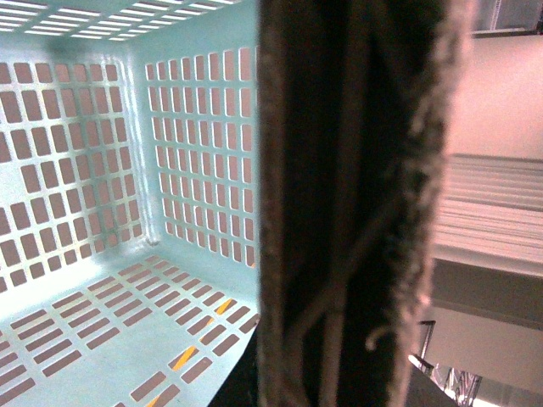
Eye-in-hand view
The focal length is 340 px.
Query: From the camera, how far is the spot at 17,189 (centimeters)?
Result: 26
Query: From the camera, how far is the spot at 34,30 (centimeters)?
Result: 23
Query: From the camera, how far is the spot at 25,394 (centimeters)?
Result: 22
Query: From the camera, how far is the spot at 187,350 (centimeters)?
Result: 25
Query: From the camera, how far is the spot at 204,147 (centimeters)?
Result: 29
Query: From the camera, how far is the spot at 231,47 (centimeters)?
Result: 24
